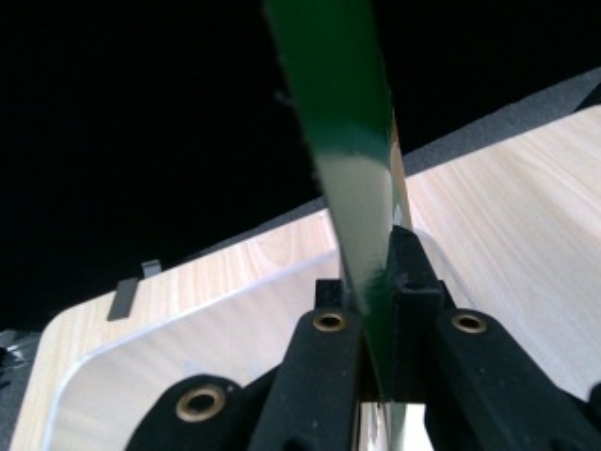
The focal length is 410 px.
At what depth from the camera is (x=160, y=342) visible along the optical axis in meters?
0.260

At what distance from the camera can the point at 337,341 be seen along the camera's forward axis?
66mm

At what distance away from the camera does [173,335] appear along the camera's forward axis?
0.258 m

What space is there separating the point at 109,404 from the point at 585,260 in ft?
1.114

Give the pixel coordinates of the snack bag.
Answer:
(337, 96)

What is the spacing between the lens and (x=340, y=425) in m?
0.049

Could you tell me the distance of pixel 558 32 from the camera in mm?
951

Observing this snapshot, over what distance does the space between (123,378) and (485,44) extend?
101.8cm

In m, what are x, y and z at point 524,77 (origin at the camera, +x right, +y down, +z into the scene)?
(0.591, -0.389, 1.024)

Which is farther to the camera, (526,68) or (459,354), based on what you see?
(526,68)

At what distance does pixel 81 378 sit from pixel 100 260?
0.896m

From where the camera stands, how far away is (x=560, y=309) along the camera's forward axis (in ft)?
0.876

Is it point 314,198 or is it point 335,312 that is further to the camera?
point 314,198

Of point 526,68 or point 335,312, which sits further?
point 526,68

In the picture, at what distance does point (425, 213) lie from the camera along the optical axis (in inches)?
14.09

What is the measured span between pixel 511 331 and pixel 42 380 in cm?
39.0

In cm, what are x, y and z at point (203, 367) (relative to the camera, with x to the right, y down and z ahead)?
(-6.5, 9.6, 28.3)

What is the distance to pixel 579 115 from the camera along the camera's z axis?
0.373 m
